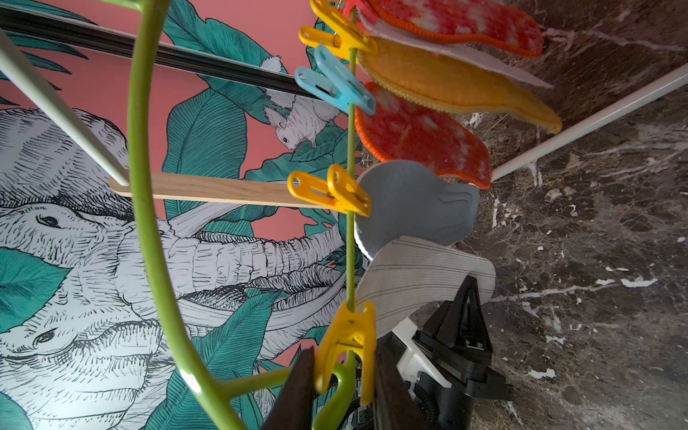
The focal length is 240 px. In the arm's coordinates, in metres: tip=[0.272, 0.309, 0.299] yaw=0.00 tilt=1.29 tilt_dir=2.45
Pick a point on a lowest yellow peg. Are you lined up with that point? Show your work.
Lowest yellow peg: pixel (350, 342)
Where the gripper would land if lowered vertically: (342, 358)
Offset right in the image ≈ -0.010 m (measured parallel to the ground, though from here the point appears right of the landing spot)
Offset up in the image ≈ 0.002 m
Image right, in the arm's axes = (cos(yaw), sin(yaw)) = (cos(0.00), sin(0.00)) = (1.000, 0.000)
Image up, in the arm's axes = (-sin(yaw), cos(yaw)) = (0.000, 1.000)
Move = offset right * image right + offset up * image up = -0.010 * (1.000, 0.000) + 0.002 * (0.000, 1.000) = (-0.010, 0.002) m
Target = tip + move = (0.272, 0.309) + (-0.010, 0.002) = (0.262, 0.311) m
Distance to move = sqrt((-0.010)^2 + 0.002^2) = 0.010 m
Lined up (within 0.02 m)? 0.010 < 0.02, so yes
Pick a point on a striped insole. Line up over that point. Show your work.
Striped insole: pixel (417, 275)
Where the gripper would land if lowered vertically: (342, 358)
Offset right in the image ≈ -0.082 m (measured parallel to the ground, though from here the point appears right of the landing spot)
Offset up in the image ≈ 0.029 m
Image right, in the arm's axes = (cos(yaw), sin(yaw)) = (cos(0.00), sin(0.00)) = (1.000, 0.000)
Image up, in the arm's axes = (-sin(yaw), cos(yaw)) = (0.000, 1.000)
Move = offset right * image right + offset up * image up = -0.082 * (1.000, 0.000) + 0.029 * (0.000, 1.000) = (-0.082, 0.029) m
Target = tip + move = (0.272, 0.309) + (-0.082, 0.029) = (0.190, 0.338) m
Distance to move = sqrt((-0.082)^2 + 0.029^2) = 0.087 m
Lined up already (within 0.02 m)? 0.087 >= 0.02, so no
